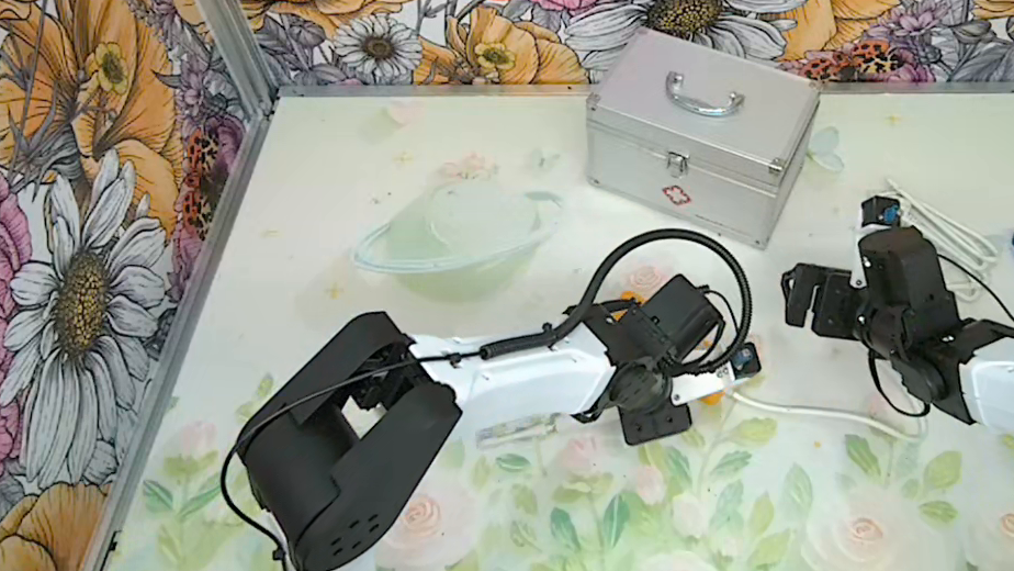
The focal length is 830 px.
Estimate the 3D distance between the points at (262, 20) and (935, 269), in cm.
95.3
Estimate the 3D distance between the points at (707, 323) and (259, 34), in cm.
82.3
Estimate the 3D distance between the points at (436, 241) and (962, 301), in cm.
65.7
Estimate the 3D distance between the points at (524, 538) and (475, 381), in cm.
39.0
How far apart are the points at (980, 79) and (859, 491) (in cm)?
69.8
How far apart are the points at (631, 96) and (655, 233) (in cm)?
27.6
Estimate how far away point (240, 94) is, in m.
1.230
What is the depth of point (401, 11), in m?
1.169
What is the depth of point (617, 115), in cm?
100.2
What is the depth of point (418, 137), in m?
1.202
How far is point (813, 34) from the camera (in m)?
1.200
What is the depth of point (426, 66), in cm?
125.5
